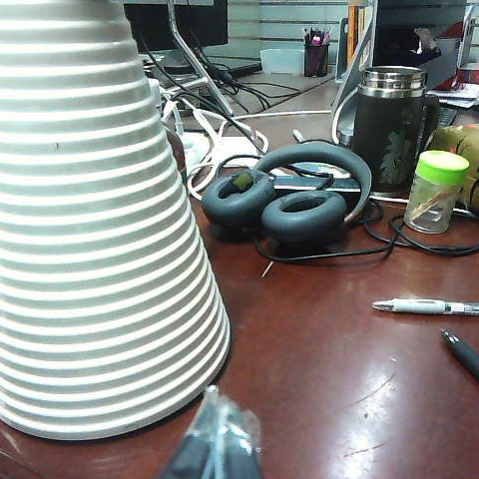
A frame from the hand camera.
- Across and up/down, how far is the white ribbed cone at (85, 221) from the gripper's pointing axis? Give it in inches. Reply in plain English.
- The alignment correction needed for the white ribbed cone at (85, 221) in the gripper frame is 3.3 inches left and 1.0 inches down.
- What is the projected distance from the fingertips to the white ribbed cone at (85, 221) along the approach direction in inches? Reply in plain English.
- The along-axis distance from the fingertips to the white ribbed cone at (85, 221) works out to 5.7 inches.
